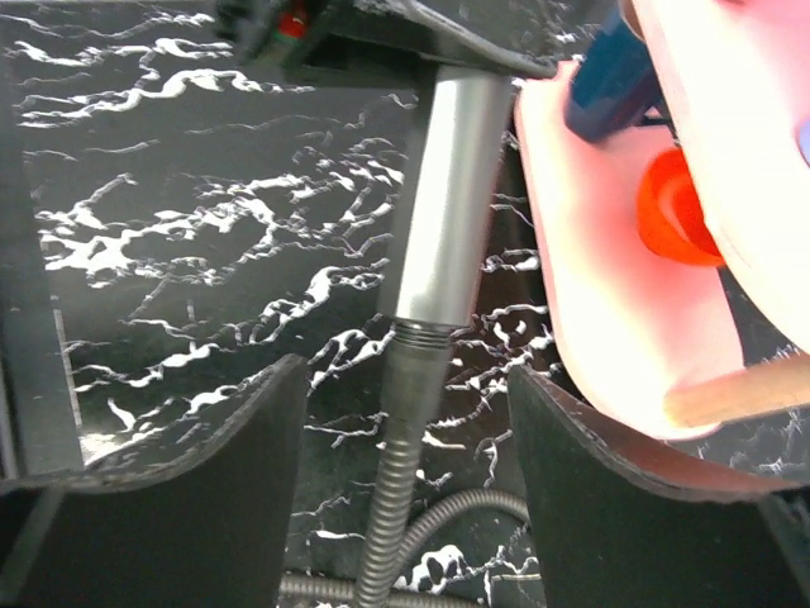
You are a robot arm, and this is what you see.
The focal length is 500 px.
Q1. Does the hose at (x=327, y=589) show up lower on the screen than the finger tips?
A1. yes

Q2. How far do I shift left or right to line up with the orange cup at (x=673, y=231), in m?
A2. right: 0.212

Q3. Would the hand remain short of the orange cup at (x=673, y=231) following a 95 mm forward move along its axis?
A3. yes

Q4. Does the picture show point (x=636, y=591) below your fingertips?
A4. yes

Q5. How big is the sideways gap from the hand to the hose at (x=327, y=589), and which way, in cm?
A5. left: 5.0

